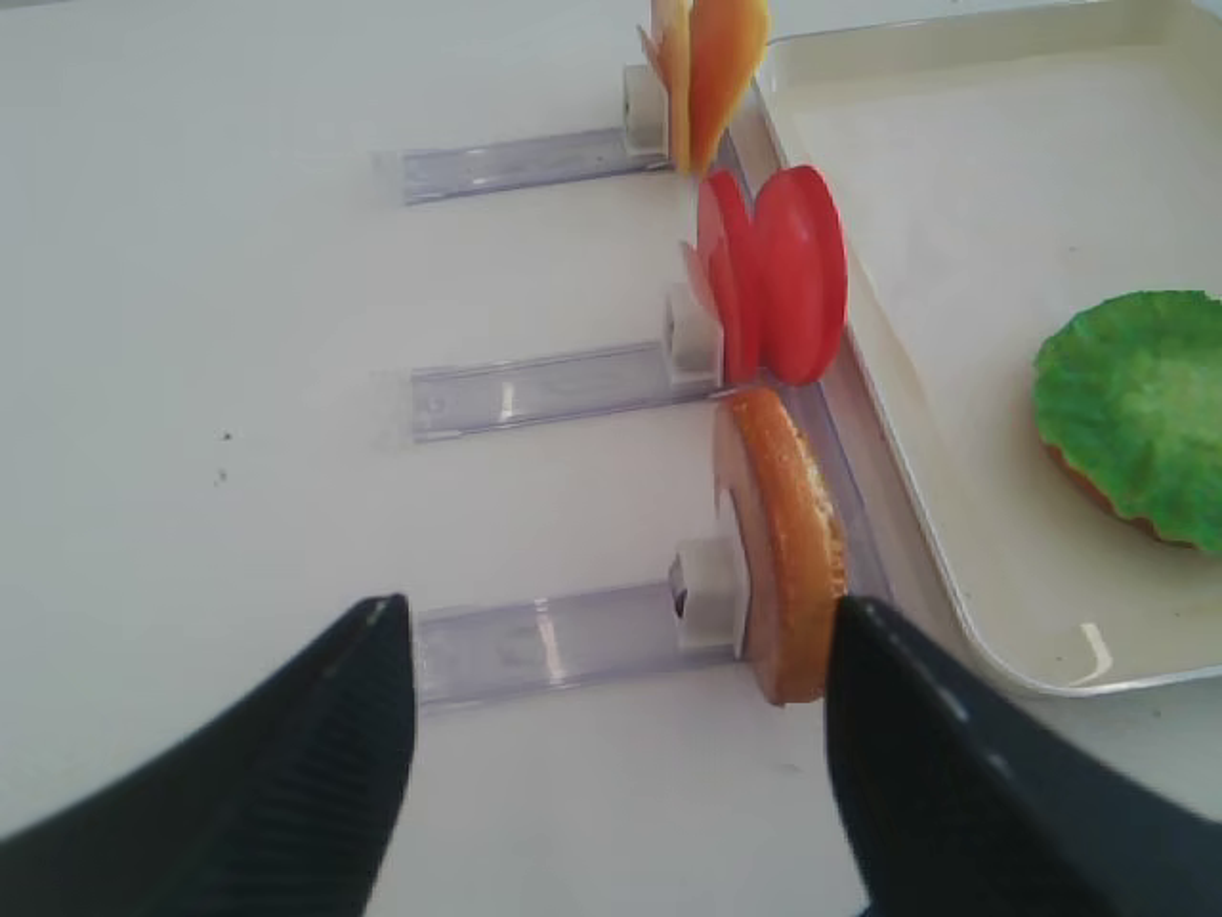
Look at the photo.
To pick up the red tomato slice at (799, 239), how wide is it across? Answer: 2.9 cm.
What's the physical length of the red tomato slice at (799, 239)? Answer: 7.8 cm.
